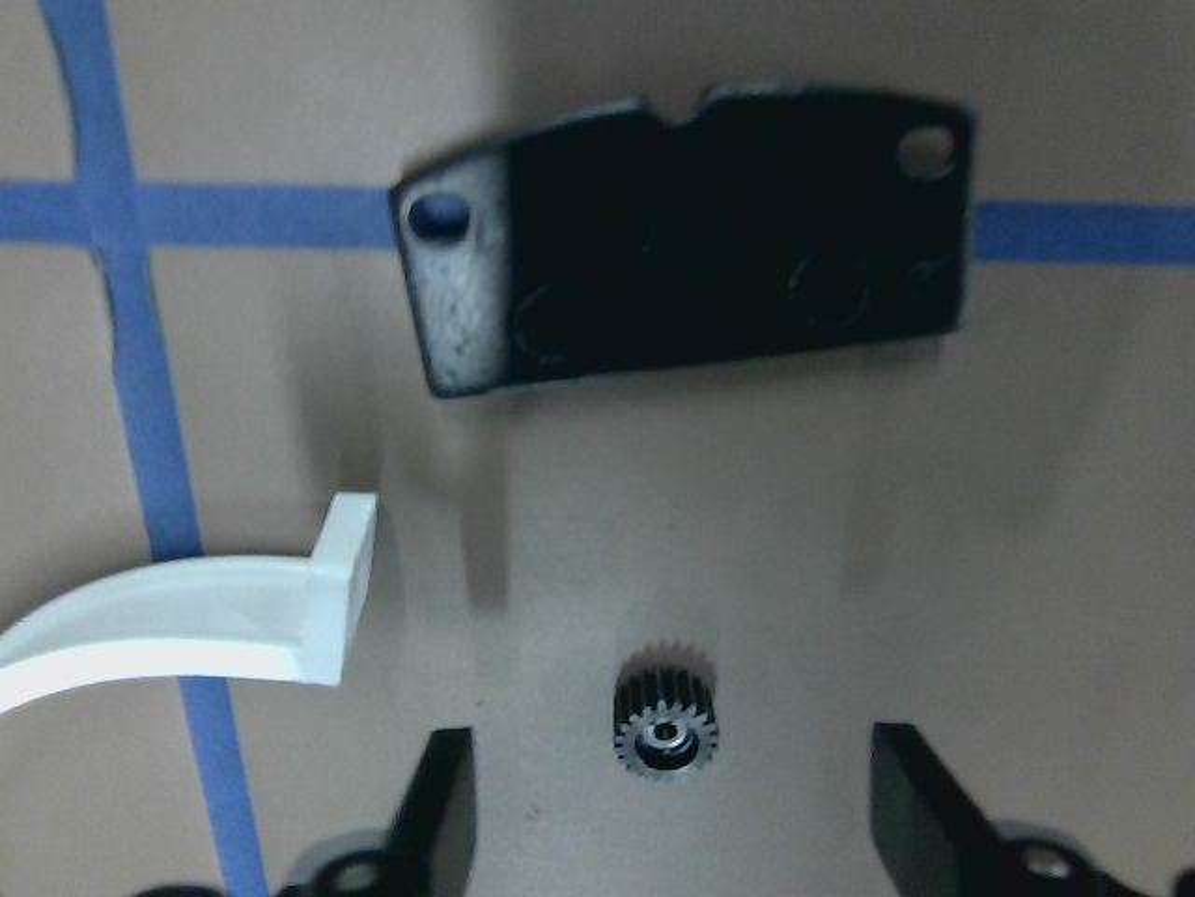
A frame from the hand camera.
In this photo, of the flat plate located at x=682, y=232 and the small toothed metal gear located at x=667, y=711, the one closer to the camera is the flat plate.
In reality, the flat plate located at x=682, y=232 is 3.7 cm wide.
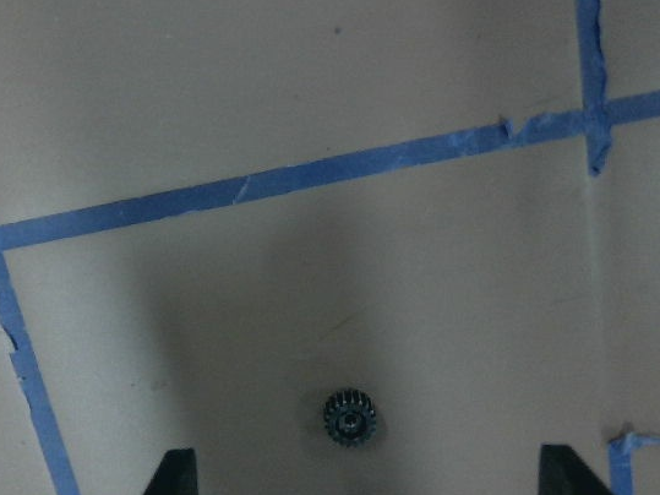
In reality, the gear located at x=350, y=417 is 2.1 cm wide.
